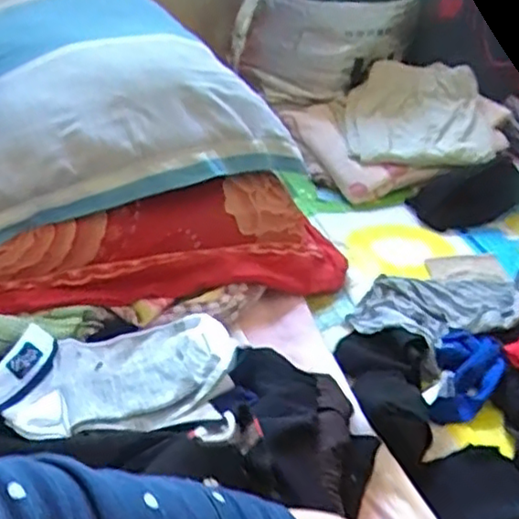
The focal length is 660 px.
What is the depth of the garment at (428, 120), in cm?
97.5
